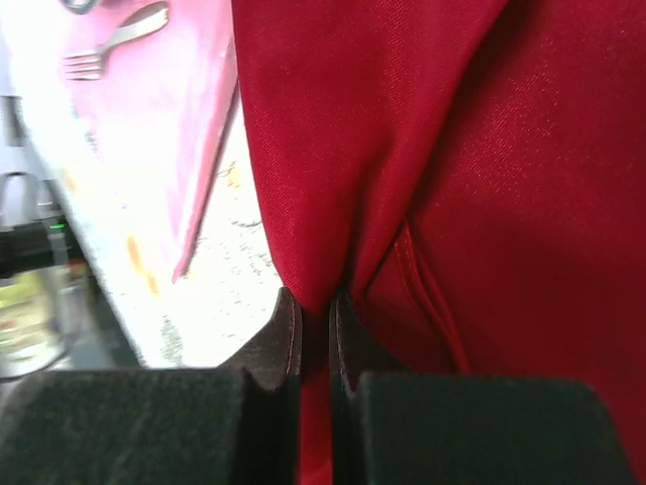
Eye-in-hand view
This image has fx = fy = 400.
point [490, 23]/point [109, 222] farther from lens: Point [109, 222].
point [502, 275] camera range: 104 mm.
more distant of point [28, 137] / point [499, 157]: Point [28, 137].
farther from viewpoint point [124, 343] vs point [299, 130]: Point [124, 343].
